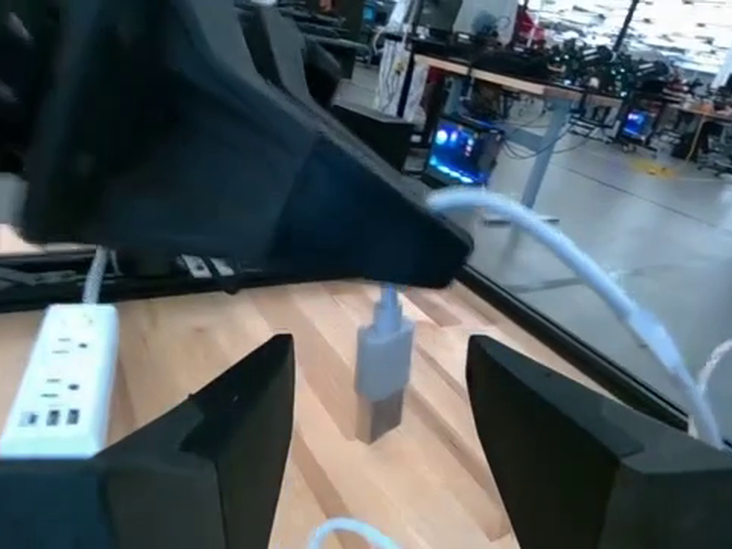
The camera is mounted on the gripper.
In this photo, of the white strip seen at (x=58, y=378) and the spot at (x=287, y=293), the more distant one is the spot at (x=287, y=293).
The spot at (x=622, y=444) lies at roughly 6 cm from the camera.
In this photo, of the spot at (x=183, y=96) and the spot at (x=20, y=403), the one closer to the camera is the spot at (x=183, y=96).
Of the spot at (x=680, y=490) and the spot at (x=110, y=148), the more remote from the camera is the spot at (x=110, y=148).
The spot at (x=125, y=154) appears at a camera distance of 9 cm.
